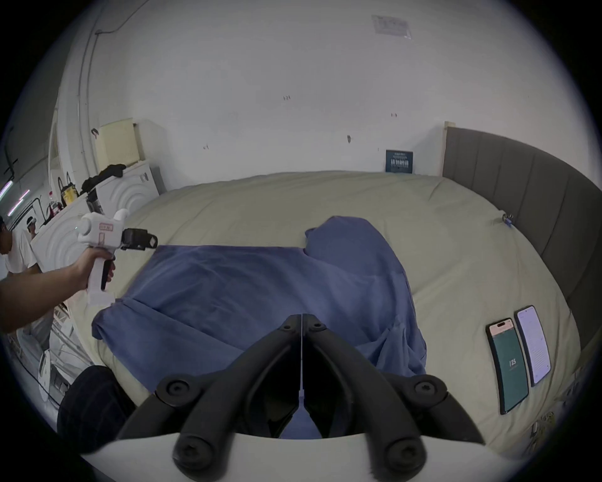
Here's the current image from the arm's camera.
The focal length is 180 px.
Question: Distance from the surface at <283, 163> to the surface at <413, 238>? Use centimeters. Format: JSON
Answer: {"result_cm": 93.3}

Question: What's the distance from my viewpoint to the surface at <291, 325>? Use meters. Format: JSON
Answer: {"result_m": 0.094}

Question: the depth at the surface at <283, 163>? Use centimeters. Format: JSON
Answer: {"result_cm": 106.1}

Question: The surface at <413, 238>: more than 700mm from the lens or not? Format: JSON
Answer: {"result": false}

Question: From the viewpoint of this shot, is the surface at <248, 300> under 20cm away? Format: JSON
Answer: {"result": false}

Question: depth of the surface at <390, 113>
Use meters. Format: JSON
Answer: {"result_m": 0.762}

